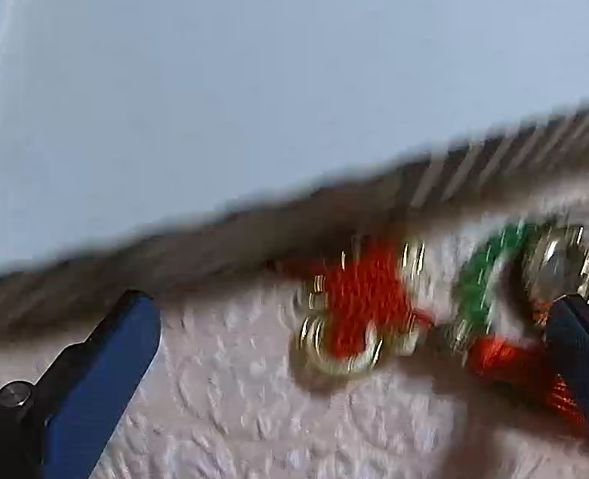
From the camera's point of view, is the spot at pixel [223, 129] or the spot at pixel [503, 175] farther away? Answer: The spot at pixel [223, 129].
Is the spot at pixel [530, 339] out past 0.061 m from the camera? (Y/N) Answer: Y.
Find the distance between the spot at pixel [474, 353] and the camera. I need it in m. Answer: 0.115 m.
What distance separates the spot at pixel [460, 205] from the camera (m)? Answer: 0.141 m.
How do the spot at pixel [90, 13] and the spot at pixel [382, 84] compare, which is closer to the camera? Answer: The spot at pixel [382, 84].
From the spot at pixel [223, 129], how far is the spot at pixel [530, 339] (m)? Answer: 0.121 m.
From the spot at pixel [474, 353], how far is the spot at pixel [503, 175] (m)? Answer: 0.057 m.
